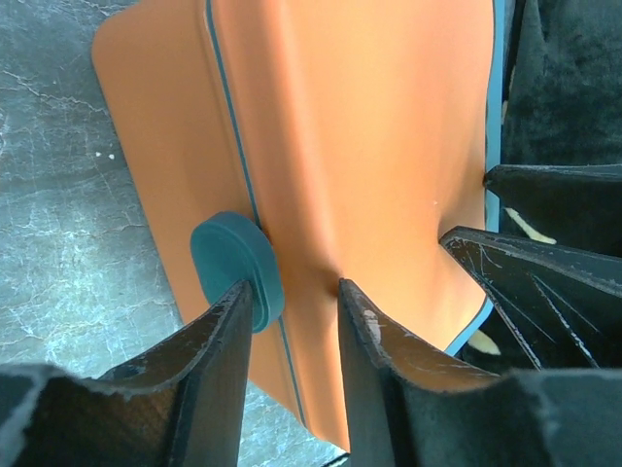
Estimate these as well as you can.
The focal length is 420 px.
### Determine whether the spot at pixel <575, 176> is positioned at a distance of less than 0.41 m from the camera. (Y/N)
Y

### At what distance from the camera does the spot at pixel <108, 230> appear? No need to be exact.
about 0.24 m

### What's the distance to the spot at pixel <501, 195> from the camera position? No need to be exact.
about 0.22 m

